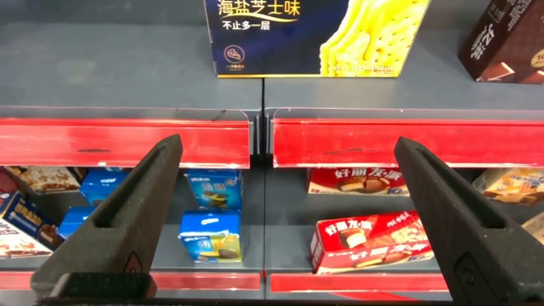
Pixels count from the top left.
Checking: how far is pixel (298, 251) from my camera right now? [centimeters] A rough figure will do. Say it as you would aloud. -> Fifty-one centimetres.
How far from pixel (247, 287) is pixel (144, 147)? [centimeters] A rough figure will do. Say it as you would aloud. -> Thirty-eight centimetres.
From this vantage point, how far off is pixel (329, 231)? [centimeters] A rough figure will do. Say it as you would aloud. -> Forty-four centimetres.
Depth of pixel (270, 202) from the viewer? [centimeters] A rough figure will do. Say it as you would aloud. -> Fifty-six centimetres.
What's the distance from my viewpoint to pixel (70, 103)? [centimeters] A rough figure will do. Say it as you would aloud. -> Twenty-two centimetres.
How far does pixel (70, 103) sit from pixel (329, 231)? [centimeters] A rough figure will do. Say it as you would aloud. -> Thirty-seven centimetres.
How far is pixel (309, 246) from where the picture was taken? [centimeters] A rough figure will do. Say it as you would aloud. -> Fifty-one centimetres.
What's the distance to pixel (247, 287) from the camera position? [centimeters] A rough figure will do. Say it as you would aloud. -> Fifty centimetres.
